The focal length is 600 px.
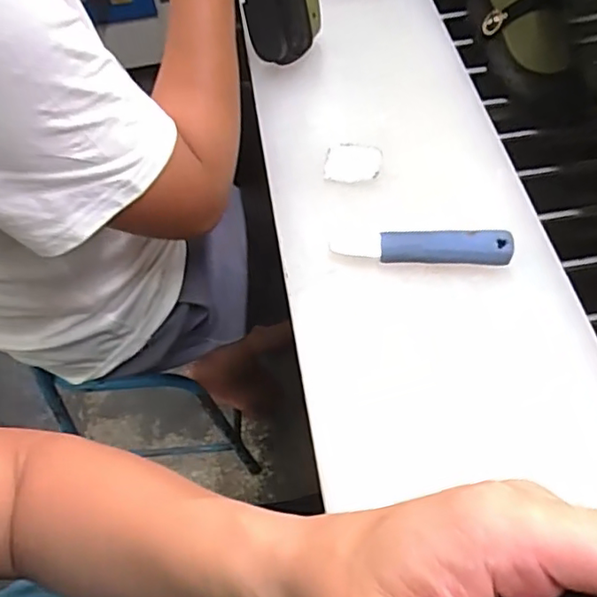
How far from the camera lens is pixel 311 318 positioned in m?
0.566

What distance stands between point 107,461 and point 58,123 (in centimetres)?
21.9

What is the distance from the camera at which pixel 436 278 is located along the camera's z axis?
53.7 cm

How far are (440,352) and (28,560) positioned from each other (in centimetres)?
38.1

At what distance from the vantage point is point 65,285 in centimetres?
59.5

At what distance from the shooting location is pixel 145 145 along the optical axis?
1.489 feet

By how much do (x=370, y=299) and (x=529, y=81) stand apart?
0.383 meters

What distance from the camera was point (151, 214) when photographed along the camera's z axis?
500 mm

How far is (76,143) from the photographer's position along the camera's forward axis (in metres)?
0.411

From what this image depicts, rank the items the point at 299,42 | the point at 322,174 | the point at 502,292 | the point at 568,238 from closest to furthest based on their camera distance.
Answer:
the point at 502,292 → the point at 322,174 → the point at 299,42 → the point at 568,238

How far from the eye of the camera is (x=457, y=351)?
567mm

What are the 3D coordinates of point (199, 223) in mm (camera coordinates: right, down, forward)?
(-88, -67, 538)

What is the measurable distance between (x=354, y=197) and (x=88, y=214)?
25.9cm

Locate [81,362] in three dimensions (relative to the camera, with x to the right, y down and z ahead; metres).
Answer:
(-0.246, 0.073, 0.684)

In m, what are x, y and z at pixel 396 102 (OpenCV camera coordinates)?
(0.107, -0.215, 0.660)

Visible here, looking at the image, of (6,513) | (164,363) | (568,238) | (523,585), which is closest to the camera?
(523,585)

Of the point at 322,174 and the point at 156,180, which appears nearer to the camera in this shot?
the point at 156,180

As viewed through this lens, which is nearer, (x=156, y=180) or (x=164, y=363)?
(x=156, y=180)

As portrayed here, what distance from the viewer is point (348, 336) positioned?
57.8 centimetres

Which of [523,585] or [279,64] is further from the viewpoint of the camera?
[279,64]

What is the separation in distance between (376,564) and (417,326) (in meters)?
0.388

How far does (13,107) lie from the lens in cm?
36.8

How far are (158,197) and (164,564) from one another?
298 millimetres
